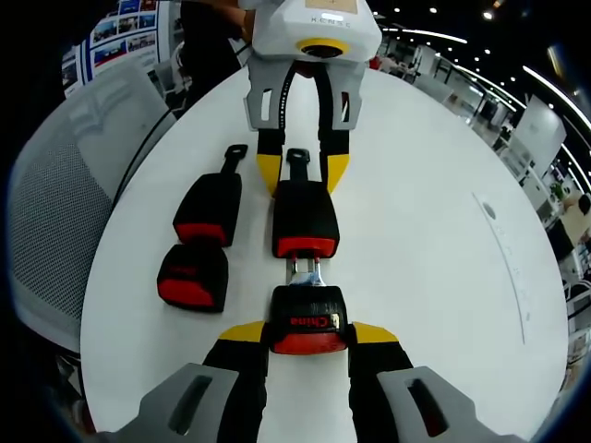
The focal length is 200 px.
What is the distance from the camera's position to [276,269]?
0.157 metres

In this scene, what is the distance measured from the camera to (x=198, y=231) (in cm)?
14.2

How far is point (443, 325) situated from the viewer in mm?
136

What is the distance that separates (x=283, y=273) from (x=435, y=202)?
0.229 metres

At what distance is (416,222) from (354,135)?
7.37 inches

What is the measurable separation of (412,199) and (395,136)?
0.185 m

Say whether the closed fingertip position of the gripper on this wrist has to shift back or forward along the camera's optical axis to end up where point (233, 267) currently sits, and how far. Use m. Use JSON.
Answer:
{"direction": "forward", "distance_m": 0.029}

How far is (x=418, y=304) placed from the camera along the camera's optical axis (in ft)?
0.488

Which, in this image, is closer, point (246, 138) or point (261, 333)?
point (261, 333)

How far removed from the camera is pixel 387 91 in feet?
1.909

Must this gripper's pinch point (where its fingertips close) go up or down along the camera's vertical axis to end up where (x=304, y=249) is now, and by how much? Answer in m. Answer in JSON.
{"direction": "up", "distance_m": 0.046}

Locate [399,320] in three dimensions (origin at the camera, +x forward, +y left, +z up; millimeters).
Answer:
(140, -83, -78)

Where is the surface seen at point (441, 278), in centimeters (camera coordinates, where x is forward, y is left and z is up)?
(16.5, -14.8, -5.2)

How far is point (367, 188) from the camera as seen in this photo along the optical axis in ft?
0.735

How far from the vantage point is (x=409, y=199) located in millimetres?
224

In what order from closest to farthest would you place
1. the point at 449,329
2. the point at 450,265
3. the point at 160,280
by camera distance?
the point at 160,280
the point at 449,329
the point at 450,265

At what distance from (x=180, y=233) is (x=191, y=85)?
1.624 m

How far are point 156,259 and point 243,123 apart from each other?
10.29 inches

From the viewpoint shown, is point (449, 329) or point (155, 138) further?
point (155, 138)

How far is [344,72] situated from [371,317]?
0.649 ft

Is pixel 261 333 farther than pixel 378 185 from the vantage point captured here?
No

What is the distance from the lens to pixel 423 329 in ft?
0.443

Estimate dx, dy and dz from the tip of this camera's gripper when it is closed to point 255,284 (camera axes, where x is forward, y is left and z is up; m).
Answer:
(0.023, 0.041, 0.018)

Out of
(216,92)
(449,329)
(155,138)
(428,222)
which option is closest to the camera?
(449,329)

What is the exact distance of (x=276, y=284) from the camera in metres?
0.150

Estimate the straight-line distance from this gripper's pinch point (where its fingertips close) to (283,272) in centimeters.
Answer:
4.5

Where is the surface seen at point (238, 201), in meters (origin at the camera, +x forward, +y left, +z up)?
(0.175, 0.059, 0.026)
